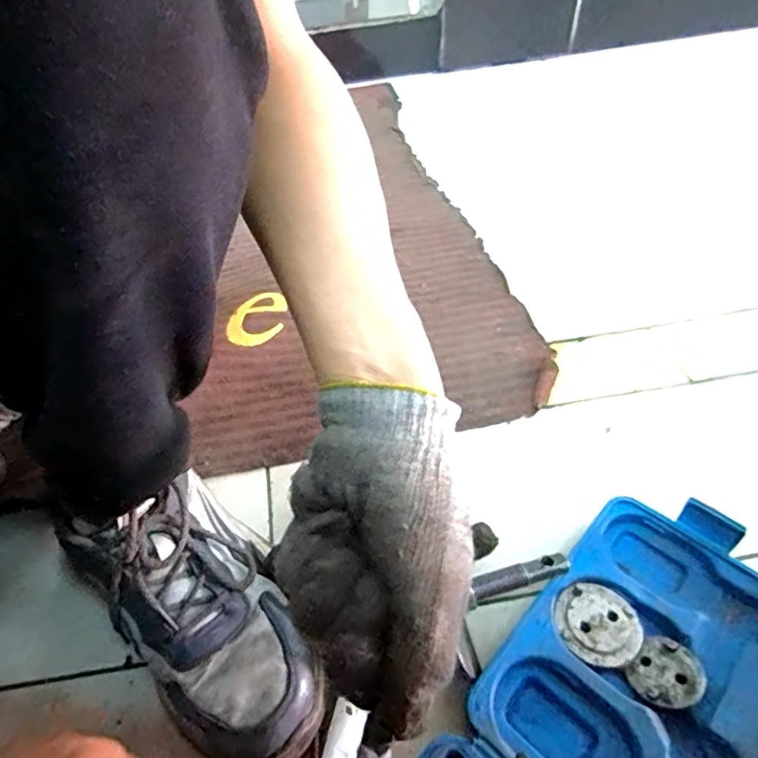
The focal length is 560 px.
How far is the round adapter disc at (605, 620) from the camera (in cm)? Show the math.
Opposite edges: (555, 625), (642, 625)
True size ≈ 5.6 cm
Size in pixels = 642 - 555 = 87 px
Distance = focal length × true size / size in pixels = 560 × 5.6 / 87 = 36.0 cm
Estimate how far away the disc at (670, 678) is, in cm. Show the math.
Opposite edges: (636, 654), (701, 700)
True size ≈ 4.7 cm
Size in pixels = √((701 - 636)² + (700 - 654)²) = 80 px
Distance = focal length × true size / size in pixels = 560 × 4.7 / 80 = 32.9 cm
